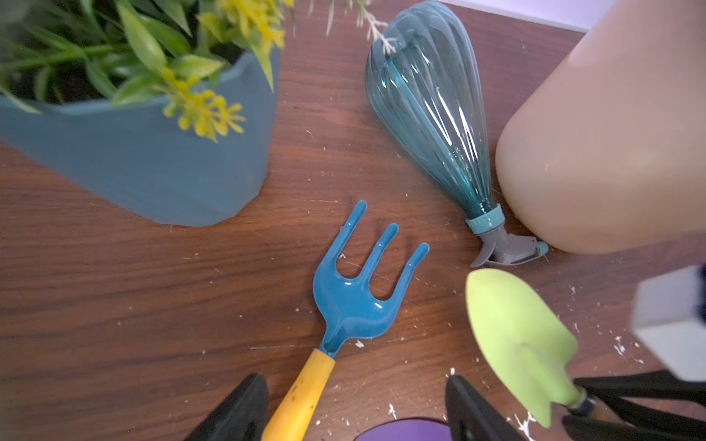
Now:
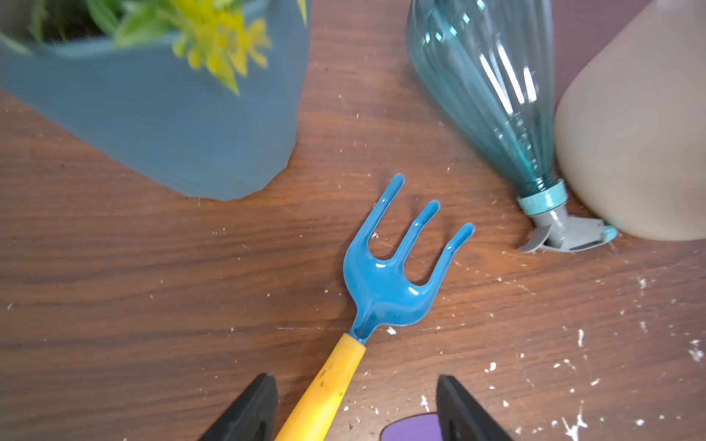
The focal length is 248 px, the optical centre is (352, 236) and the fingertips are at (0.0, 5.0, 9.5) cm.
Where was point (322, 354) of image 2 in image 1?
[293, 371]
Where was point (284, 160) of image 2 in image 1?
[255, 189]
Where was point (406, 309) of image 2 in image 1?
[372, 323]
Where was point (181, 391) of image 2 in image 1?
[149, 419]
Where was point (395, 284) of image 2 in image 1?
[361, 300]
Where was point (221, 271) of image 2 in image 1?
[192, 295]
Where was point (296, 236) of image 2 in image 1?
[268, 258]
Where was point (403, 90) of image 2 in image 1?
[364, 126]
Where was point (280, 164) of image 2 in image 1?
[252, 192]
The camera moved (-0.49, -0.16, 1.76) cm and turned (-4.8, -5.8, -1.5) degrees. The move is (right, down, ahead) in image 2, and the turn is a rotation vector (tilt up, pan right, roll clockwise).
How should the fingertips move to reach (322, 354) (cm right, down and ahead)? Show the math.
In image 1: (293, 371)
Lens distortion: small, but non-square pixels can throw off triangulation
Estimated depth ≈ 16.6 cm
Right of the camera ≈ -2.0 cm
Down from the camera ≈ 7.4 cm
Offset = (right, down, depth) - fingertips = (-2.0, 7.4, 16.6) - (0.0, 5.0, 9.5) = (-2.0, 2.4, 7.1) cm
Between the fingers? no
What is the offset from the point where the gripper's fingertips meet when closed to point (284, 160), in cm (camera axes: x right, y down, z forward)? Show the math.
In image 1: (255, 189)
Lens distortion: small
Without the rotation = (255, 189) rotated by (4.8, 5.8, 1.5) degrees = (283, 167)
Shift in y = 167 - 160 = 7 px, too small to triangulate
Estimated depth ≈ 17.2 cm
Right of the camera ≈ -4.8 cm
Down from the camera ≈ -4.9 cm
Offset = (right, down, depth) - fingertips = (-4.8, -4.9, 17.2) - (0.0, 5.0, 9.5) = (-4.8, -9.9, 7.7) cm
Between the fingers? no
